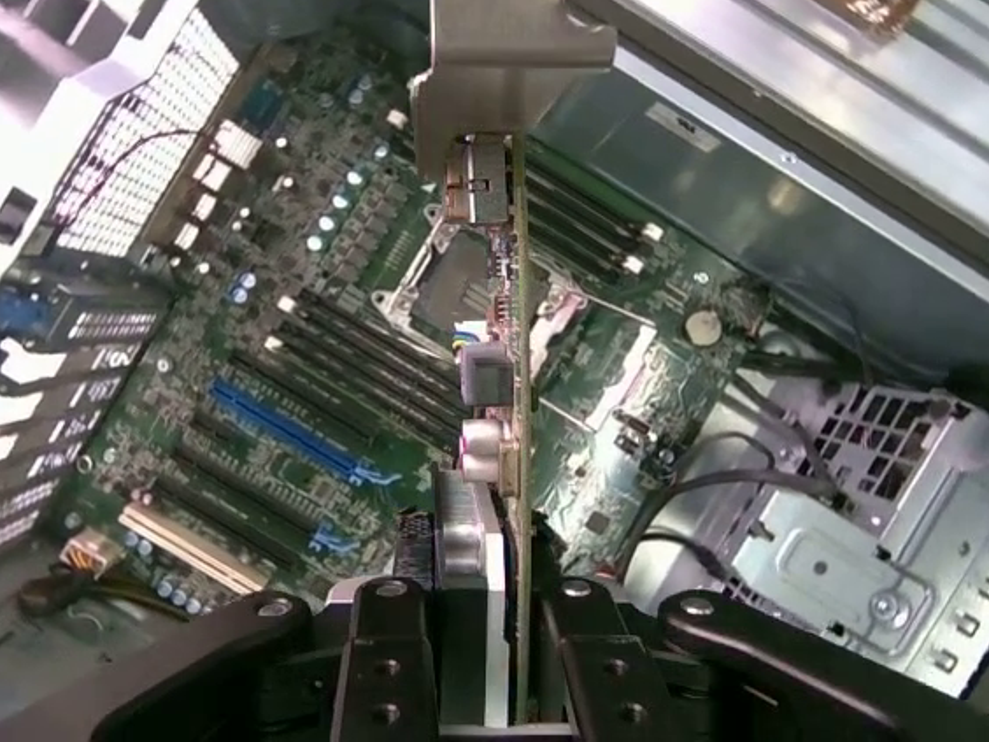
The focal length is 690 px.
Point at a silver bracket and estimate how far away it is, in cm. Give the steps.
Position in the image: (509, 49)
Opposite edges: (432, 61), (611, 61)
Apparent span = 611 - 432 = 179 px
Real span ≈ 2.6 cm
Depth = focal length · real span / apparent span = 690 · 2.6 / 179 = 10.0 cm
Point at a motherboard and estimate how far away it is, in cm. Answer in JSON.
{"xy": [288, 416], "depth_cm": 37.8}
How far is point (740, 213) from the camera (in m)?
0.306
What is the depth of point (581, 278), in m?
0.378
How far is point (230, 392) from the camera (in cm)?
37.0
